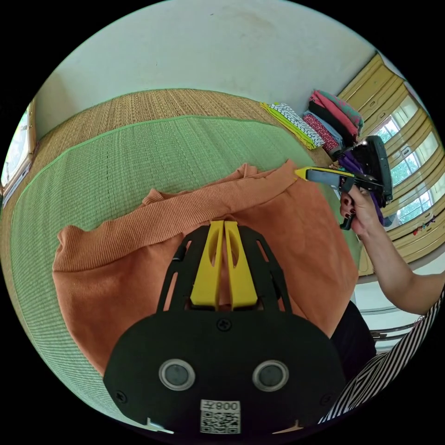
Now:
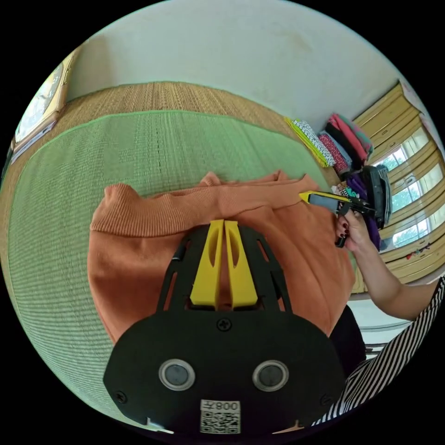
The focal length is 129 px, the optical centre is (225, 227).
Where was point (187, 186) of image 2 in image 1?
[133, 209]
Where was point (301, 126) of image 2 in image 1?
[279, 109]
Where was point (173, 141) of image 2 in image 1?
[122, 161]
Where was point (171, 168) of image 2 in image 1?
[118, 194]
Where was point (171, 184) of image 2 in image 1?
[118, 210]
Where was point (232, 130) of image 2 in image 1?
[190, 130]
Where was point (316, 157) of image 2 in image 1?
[301, 139]
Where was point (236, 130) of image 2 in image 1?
[195, 128]
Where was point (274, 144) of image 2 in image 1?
[245, 134]
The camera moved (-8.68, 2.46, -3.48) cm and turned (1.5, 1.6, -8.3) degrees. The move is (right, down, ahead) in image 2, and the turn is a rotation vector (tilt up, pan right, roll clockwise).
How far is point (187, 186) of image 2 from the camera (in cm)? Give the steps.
In image 1: (133, 209)
Lens distortion: too large to triangulate
Estimated depth ≈ 21.5 cm
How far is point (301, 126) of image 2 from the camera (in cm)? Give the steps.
In image 1: (279, 109)
Lens distortion: too large to triangulate
Estimated depth ≈ 59.9 cm
